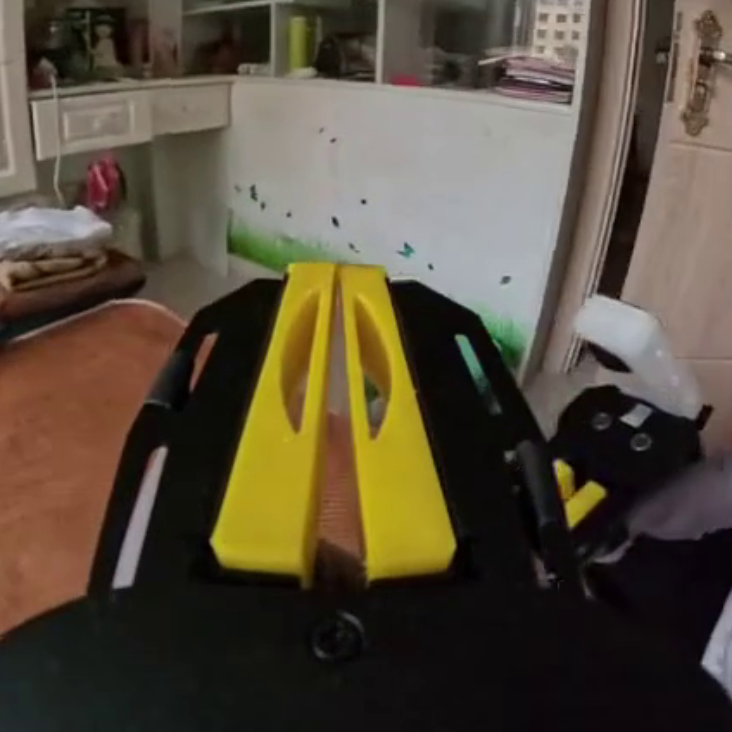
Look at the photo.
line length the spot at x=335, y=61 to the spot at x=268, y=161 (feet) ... 1.7
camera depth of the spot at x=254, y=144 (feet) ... 6.4
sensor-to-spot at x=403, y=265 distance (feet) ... 5.8
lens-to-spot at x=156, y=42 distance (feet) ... 6.2
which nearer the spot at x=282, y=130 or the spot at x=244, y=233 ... spot at x=282, y=130
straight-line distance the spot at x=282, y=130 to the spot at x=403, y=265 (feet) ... 2.5
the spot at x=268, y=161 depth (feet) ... 6.3
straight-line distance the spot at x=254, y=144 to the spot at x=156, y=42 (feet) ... 2.6
